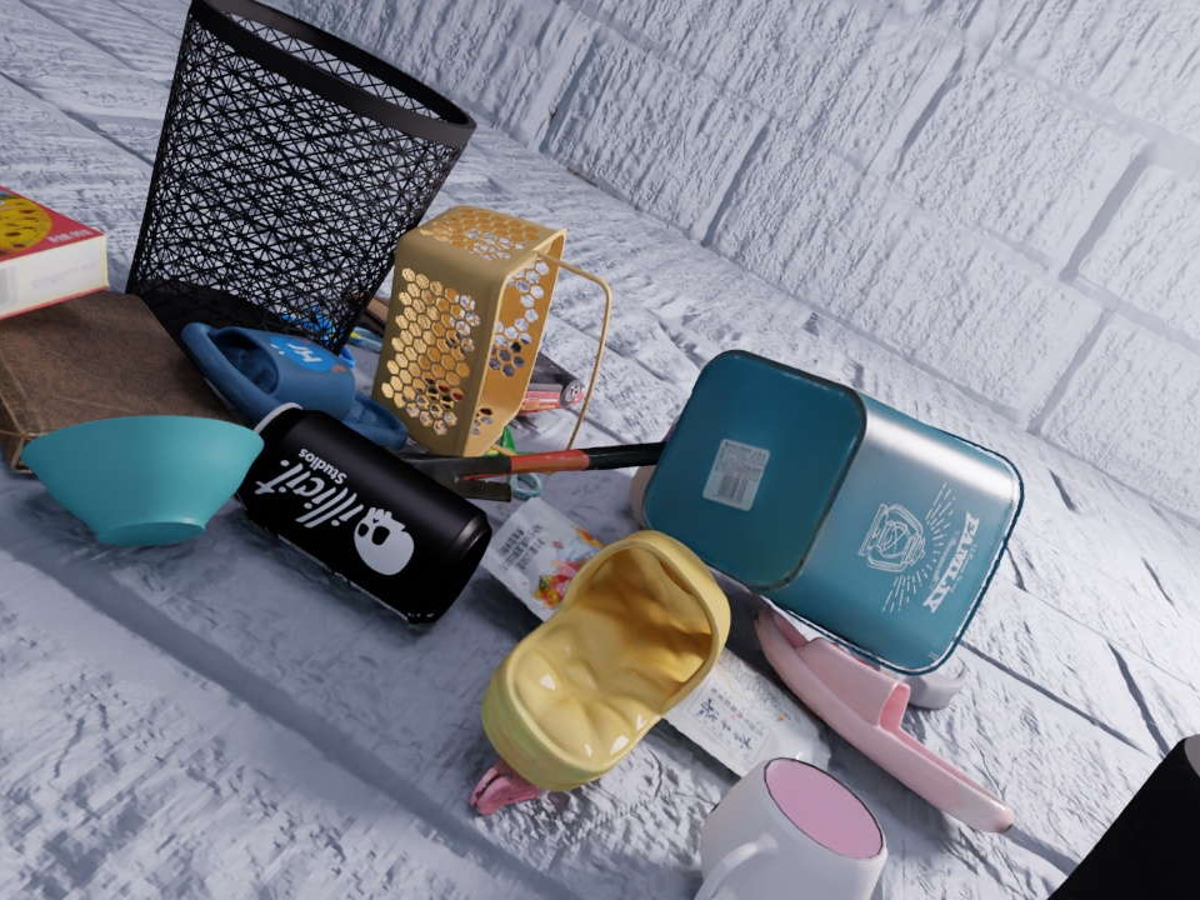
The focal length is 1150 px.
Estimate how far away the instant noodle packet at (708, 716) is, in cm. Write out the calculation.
Edges: (511, 513), (826, 768)
Physical span across the view: about 27.4 cm
Span in the image = sqrt((826 - 511)^2 + (768 - 513)^2) = 405 px
Depth = focal length * physical span / span in the image = 1150 * 27.4 / 405 = 77.8 cm
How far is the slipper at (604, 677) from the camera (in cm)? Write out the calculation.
Edges: (502, 761), (703, 562)
Physical span across the view: about 16.5 cm
Span in the image = sqrt((703 - 502)^2 + (761 - 562)^2) = 283 px
Depth = focal length * physical span / span in the image = 1150 * 16.5 / 283 = 67.0 cm
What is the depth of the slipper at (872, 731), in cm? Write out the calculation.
Edges: (756, 617), (1013, 821)
Physical span across the view: about 23.4 cm
Span in the image = sqrt((1013 - 756)^2 + (821 - 617)^2) = 328 px
Depth = focal length * physical span / span in the image = 1150 * 23.4 / 328 = 82.0 cm
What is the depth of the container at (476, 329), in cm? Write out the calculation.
Edges: (476, 206), (476, 456)
Physical span across the view: about 19.8 cm
Span in the image = 456 - 206 = 250 px
Depth = focal length * physical span / span in the image = 1150 * 19.8 / 250 = 91.1 cm
